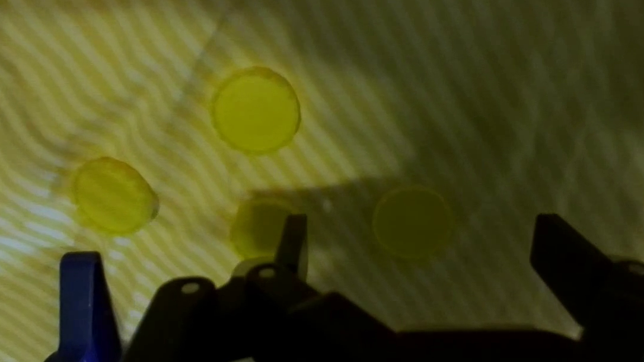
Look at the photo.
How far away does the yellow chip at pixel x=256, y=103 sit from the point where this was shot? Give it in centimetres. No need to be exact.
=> 16 centimetres.
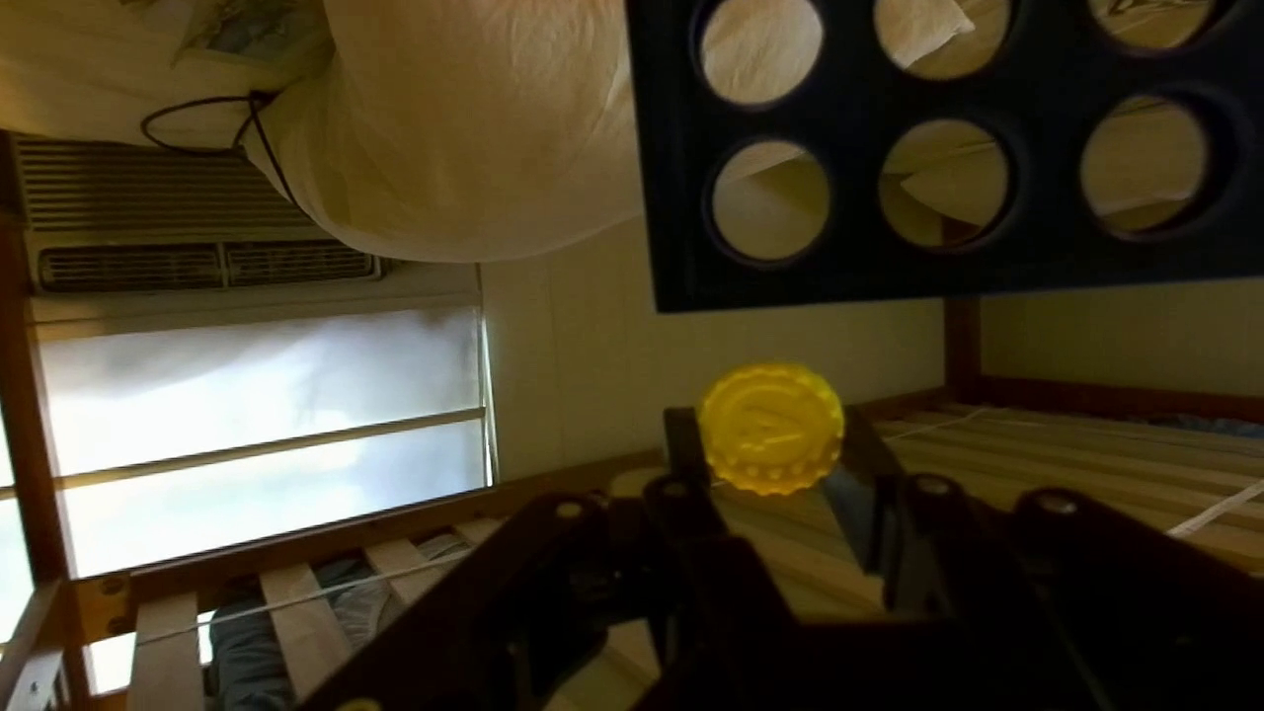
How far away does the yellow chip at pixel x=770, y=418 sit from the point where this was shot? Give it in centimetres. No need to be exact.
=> 16 centimetres.
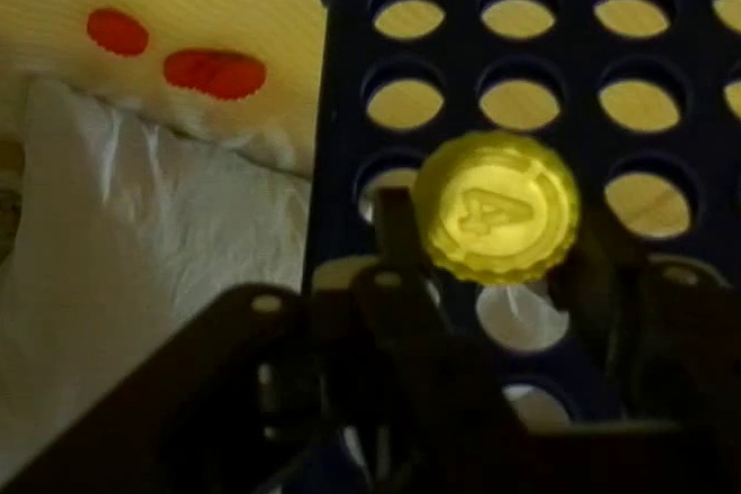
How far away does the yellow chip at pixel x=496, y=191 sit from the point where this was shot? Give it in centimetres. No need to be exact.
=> 16 centimetres.
